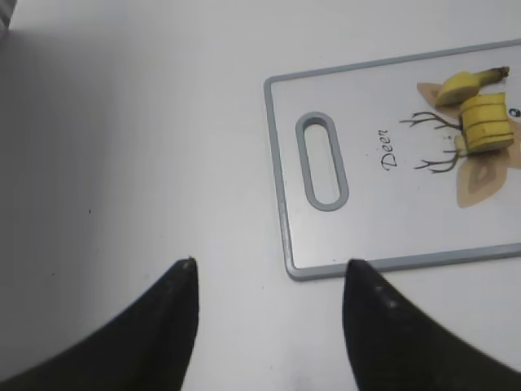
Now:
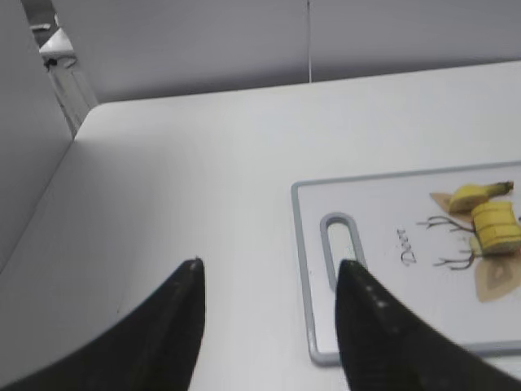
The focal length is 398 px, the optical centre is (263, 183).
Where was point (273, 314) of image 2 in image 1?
[248, 228]
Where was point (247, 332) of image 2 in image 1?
[221, 248]
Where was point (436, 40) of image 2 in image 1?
out of view
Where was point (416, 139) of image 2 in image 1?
[406, 16]
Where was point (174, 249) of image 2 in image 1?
[138, 163]
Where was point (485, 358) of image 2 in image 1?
[459, 262]
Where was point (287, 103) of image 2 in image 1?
out of view
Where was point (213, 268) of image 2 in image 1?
[182, 182]
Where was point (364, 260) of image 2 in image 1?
[342, 166]
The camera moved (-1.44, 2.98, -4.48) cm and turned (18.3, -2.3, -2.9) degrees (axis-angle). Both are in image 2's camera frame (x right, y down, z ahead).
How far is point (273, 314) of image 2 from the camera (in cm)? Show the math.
Same point in image 1: (248, 228)
Lens distortion: small
Corrected for the turn = (248, 228) rotated by (-18.3, 2.3, 2.9) degrees = (258, 366)
Disparity in y = 366 - 314 = 52 px
Pixels from centre = 366 - 183 = 183 px
Depth = (focal length * move down - pixels from centre * move ahead) / disparity = (398 * 2.98 - 183 * (-4.48)) / 52 = (1186.04 - (-819.84)) / 52 = 2005.88 / 52 = 38.6 cm
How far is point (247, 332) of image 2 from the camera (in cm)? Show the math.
Same point in image 1: (221, 248)
Lens distortion: small
Corrected for the turn = (221, 248) rotated by (-18.3, 2.3, 2.9) degrees = (226, 388)
Disparity in y = 388 - 332 = 56 px
Pixels from centre = 388 - 183 = 205 px
Depth = (focal length * move down - pixels from centre * move ahead) / disparity = (398 * 2.98 - 205 * (-4.48)) / 56 = (1186.04 - (-918.4)) / 56 = 2104.44 / 56 = 37.6 cm
